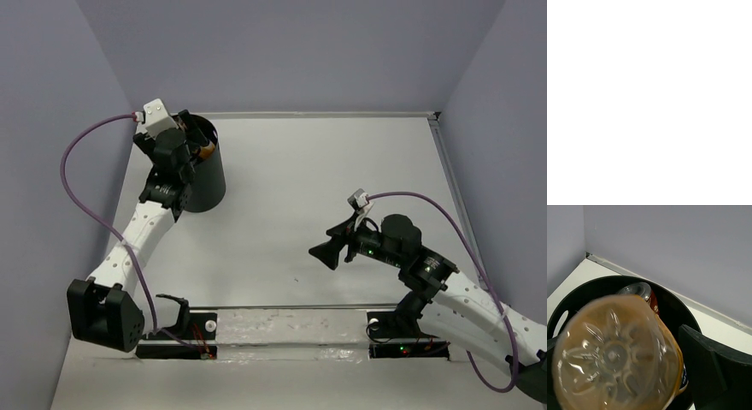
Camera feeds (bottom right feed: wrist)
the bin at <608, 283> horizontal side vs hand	Left.
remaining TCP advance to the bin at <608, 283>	4.1 in.
